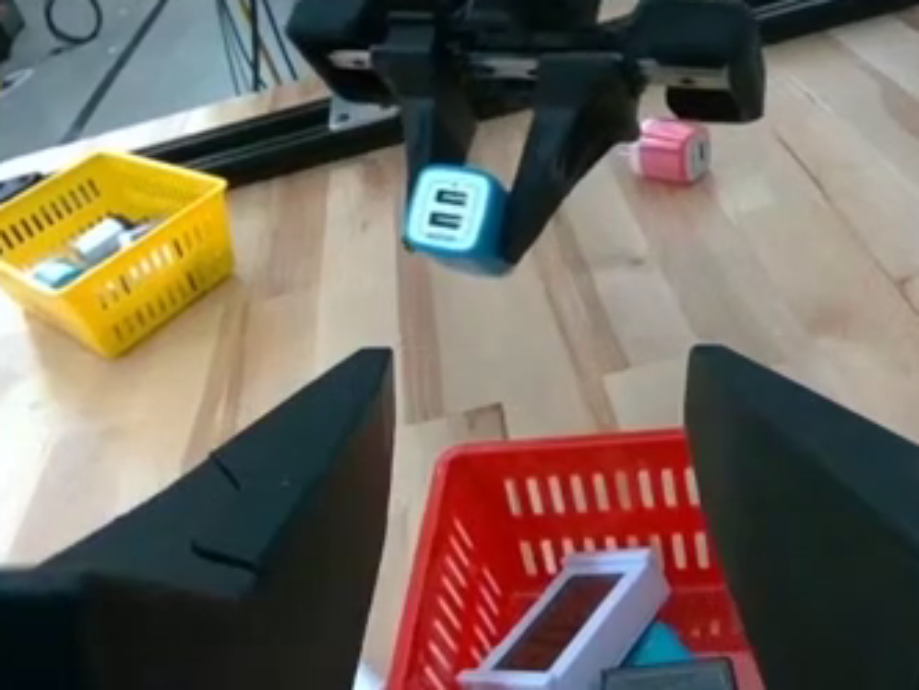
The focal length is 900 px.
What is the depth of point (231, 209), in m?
0.593
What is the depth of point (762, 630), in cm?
8.5
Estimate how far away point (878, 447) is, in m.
0.076
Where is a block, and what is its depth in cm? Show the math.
Location: (458, 220)
Endpoints: (455, 164), (455, 264)
Apparent size = 264 - 164 = 100 px
Real size ≈ 3.5 cm
Distance from the camera = focal length * real size / apparent size = 900 * 3.5 / 100 = 31.5 cm
